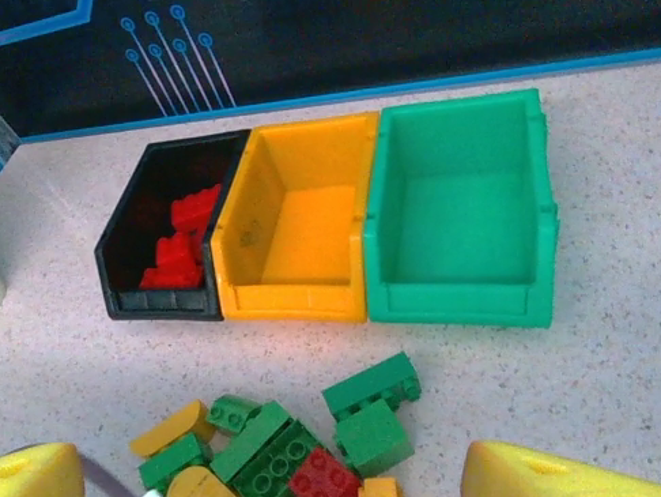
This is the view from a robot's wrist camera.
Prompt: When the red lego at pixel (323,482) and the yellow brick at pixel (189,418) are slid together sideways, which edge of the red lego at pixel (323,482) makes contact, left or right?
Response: left

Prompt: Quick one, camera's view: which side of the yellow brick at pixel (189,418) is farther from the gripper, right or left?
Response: left

